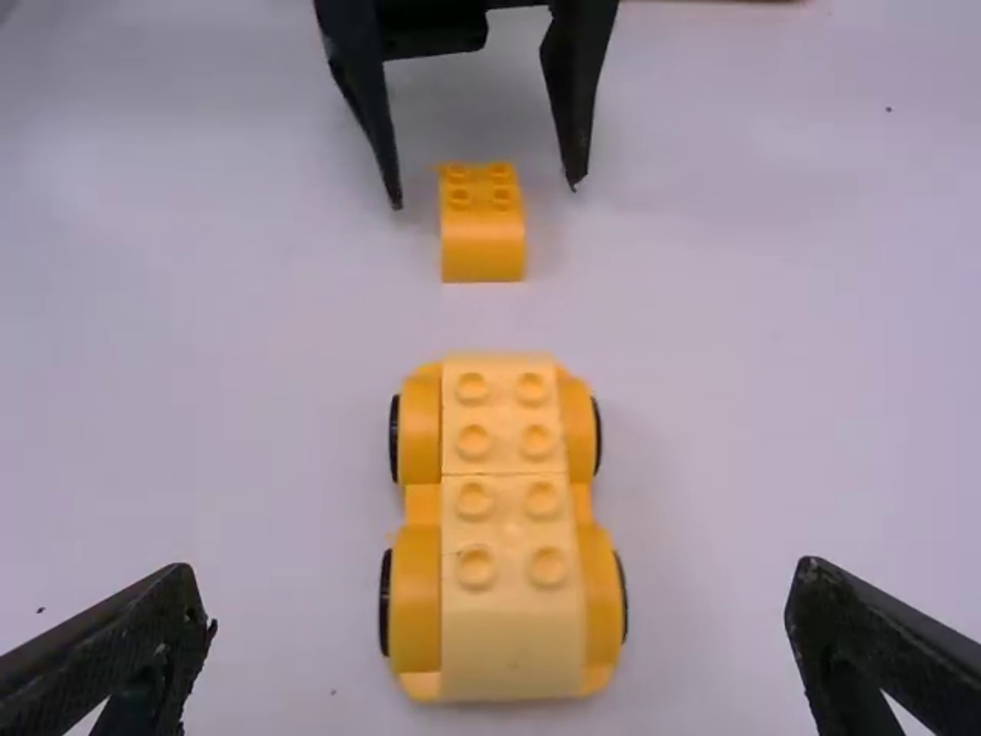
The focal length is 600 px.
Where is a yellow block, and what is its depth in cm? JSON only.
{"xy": [482, 218], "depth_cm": 22.7}
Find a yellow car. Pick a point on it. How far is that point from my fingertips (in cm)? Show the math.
Where the fingertips would meet: pixel (496, 595), depth ≈ 9.5 cm
Yellow car: pixel (501, 597), depth ≈ 13.3 cm
Forward = object depth − fingertip depth = 13.3 − 9.5 = 3.8 cm
Right of the fingertips ≈ 0.1 cm
Down from the fingertips ≈ 1.4 cm
Total distance = √(forward² + right² + down²) = √(3.8² + 0.1² + 1.4²) = 4.1 cm
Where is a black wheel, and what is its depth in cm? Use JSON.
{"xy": [387, 560], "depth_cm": 15.2}
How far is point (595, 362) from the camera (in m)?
0.22
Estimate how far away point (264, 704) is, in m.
0.15
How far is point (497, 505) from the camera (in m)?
0.14
